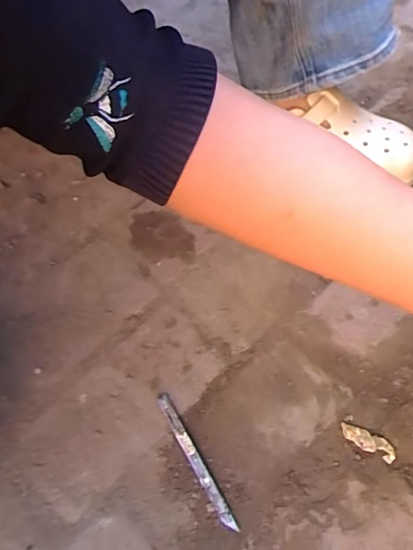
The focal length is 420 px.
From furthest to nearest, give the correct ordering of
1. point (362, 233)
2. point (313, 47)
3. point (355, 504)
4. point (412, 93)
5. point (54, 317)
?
point (412, 93) > point (54, 317) > point (313, 47) > point (355, 504) > point (362, 233)

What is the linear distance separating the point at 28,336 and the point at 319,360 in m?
0.336

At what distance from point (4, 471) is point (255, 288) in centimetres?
32.9

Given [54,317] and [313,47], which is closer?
[313,47]

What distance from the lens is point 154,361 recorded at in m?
0.468

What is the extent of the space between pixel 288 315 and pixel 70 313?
0.256 meters

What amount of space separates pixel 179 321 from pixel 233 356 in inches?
2.96

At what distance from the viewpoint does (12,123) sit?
0.207 meters

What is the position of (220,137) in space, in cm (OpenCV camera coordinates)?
(0.7, -6.7, 20.6)

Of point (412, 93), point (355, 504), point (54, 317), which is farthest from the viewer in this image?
point (412, 93)

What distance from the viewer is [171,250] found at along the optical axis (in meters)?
0.530

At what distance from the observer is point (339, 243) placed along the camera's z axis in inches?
7.73

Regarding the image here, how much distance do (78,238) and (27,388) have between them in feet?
0.632

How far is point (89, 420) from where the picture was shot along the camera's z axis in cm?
44.5

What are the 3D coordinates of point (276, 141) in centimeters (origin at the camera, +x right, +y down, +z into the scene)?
(3.4, -6.5, 20.7)

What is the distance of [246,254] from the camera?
52.2 cm

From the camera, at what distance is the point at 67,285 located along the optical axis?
20.36 inches

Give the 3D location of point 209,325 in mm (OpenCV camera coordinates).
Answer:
(3, 58, 484)

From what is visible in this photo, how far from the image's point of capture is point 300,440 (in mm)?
421

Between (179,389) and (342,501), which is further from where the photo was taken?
(179,389)

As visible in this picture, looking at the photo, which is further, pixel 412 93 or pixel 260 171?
pixel 412 93

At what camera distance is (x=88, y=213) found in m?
0.562

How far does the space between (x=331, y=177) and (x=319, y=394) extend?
301 mm
